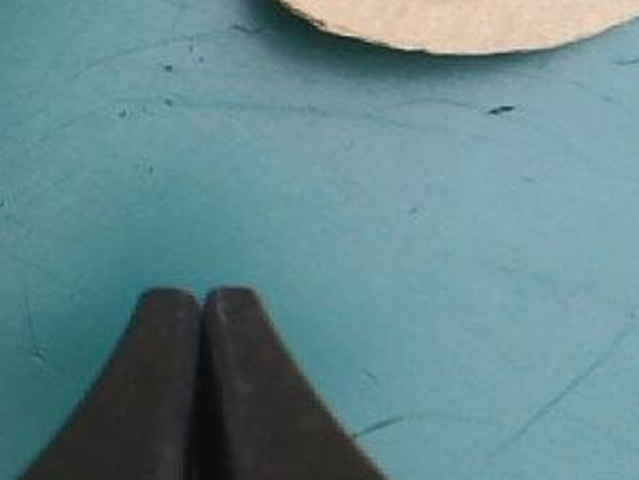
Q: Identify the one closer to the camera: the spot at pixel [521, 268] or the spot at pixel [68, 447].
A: Looks like the spot at pixel [68, 447].
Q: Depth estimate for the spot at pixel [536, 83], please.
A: 26.3 cm or so.
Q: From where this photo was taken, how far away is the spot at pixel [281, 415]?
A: Somewhere near 9.3 cm.
